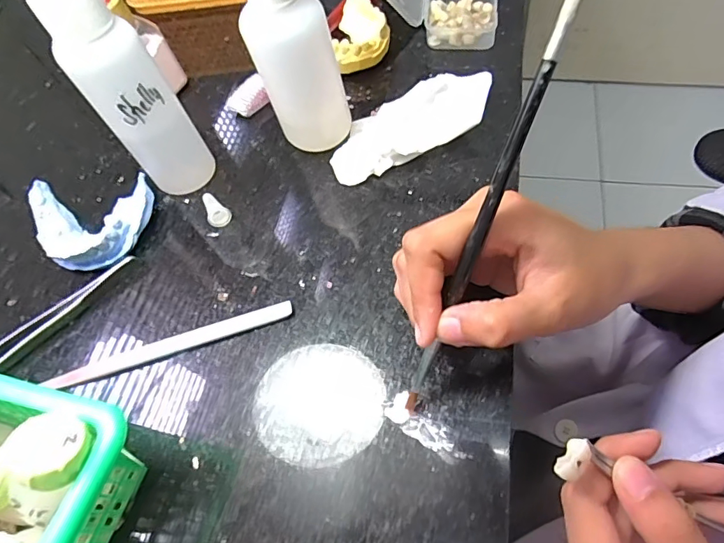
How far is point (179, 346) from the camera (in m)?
0.250
